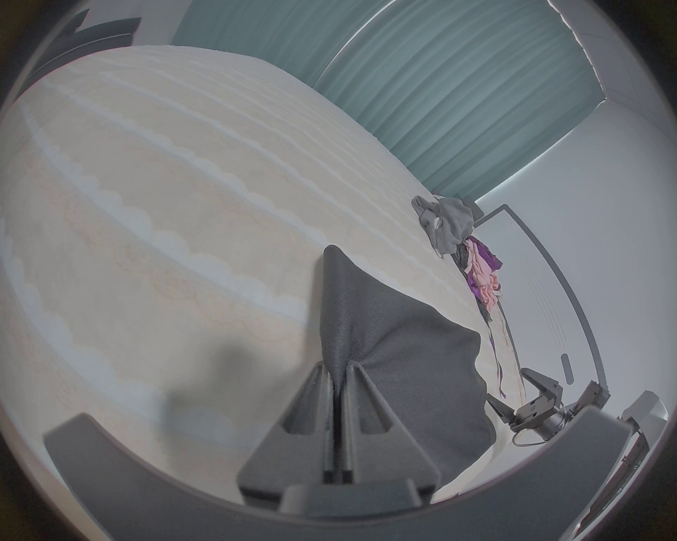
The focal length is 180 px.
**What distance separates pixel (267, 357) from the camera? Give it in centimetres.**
The camera is 9.2 cm from pixel (267, 357).

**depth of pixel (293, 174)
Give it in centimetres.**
The depth is 18.9 cm.

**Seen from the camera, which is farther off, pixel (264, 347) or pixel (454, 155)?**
Pixel (454, 155), it's more distant.

